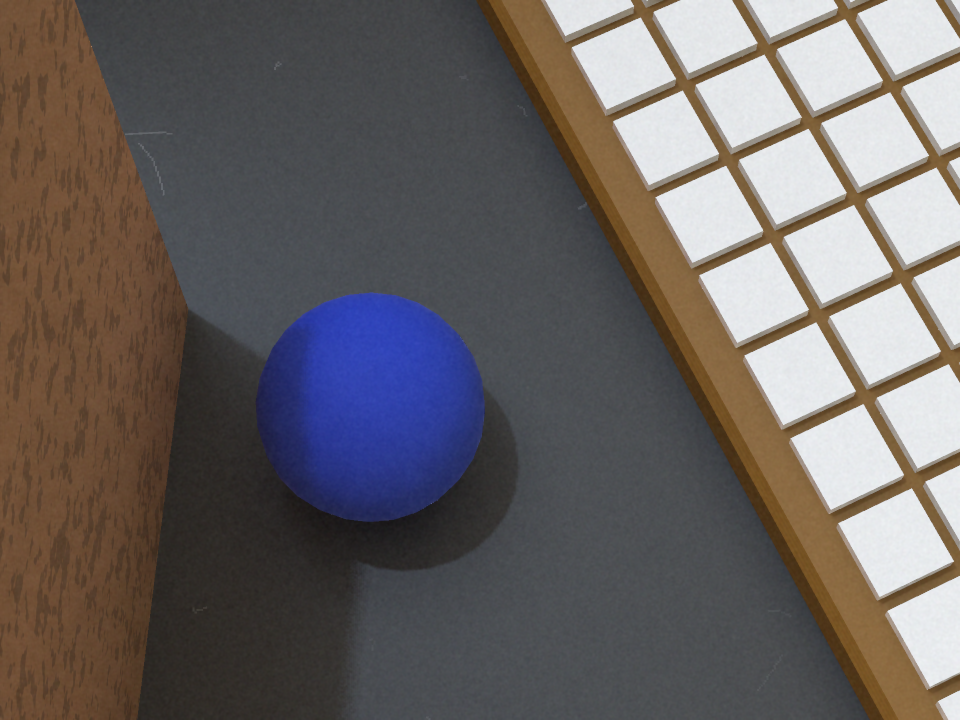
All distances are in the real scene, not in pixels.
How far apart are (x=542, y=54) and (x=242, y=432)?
0.100 m

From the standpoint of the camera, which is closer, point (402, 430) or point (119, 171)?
point (119, 171)

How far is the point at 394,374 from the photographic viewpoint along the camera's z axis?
15.87 inches

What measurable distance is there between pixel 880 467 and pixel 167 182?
160 millimetres

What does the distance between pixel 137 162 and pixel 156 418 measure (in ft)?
0.222

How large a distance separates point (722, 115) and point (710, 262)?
0.032 metres

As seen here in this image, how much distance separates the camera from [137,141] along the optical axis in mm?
469

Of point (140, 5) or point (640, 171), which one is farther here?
point (140, 5)

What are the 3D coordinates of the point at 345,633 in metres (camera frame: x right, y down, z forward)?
(-0.026, 0.053, 0.431)

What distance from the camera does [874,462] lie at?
42.4 cm

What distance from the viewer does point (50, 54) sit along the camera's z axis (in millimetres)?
324

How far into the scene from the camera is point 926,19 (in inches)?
18.01

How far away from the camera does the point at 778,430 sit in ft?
1.408

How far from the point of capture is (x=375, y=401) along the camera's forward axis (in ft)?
1.318

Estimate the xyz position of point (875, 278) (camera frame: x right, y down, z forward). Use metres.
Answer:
(0.079, -0.016, 0.437)

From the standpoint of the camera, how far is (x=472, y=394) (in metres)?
0.414

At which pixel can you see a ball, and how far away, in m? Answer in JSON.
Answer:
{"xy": [370, 407], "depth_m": 0.402}

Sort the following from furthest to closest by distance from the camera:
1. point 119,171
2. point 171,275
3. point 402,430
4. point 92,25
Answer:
point 92,25 → point 171,275 → point 402,430 → point 119,171
